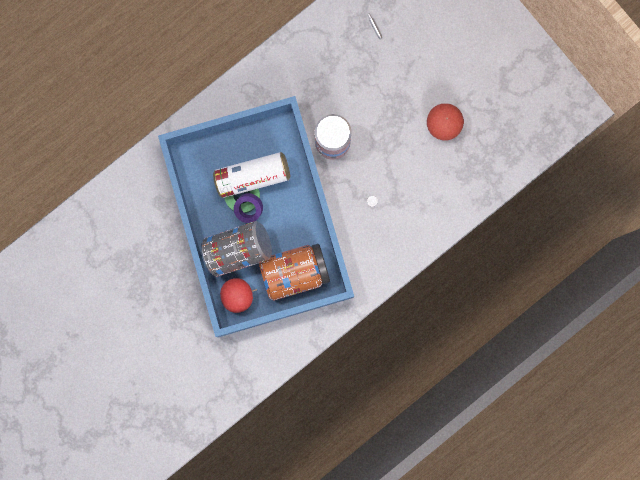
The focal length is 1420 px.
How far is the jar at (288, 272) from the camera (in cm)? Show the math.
Physical size ≈ 11.1 cm
Endpoints: (264, 280), (324, 262)
Size in pixels = √((324 - 264)² + (280 - 262)²) = 63 px
Depth = focal length · physical size / size in pixels = 1420 · 11.1 / 63 = 250.2 cm
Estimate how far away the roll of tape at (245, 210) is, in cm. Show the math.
Physical size ≈ 5.5 cm
Endpoints: (238, 218), (258, 197)
Size in pixels = √((258 - 238)² + (218 - 197)²) = 29 px
Depth = focal length · physical size / size in pixels = 1420 · 5.5 / 29 = 269.3 cm
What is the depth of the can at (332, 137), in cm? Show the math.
Physical size ≈ 6.2 cm
Endpoints: (315, 137), (350, 137)
Size in pixels = 350 - 315 = 35 px
Depth = focal length · physical size / size in pixels = 1420 · 6.2 / 35 = 251.5 cm
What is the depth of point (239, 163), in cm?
258.4
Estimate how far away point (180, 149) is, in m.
2.644
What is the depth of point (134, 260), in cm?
263.0
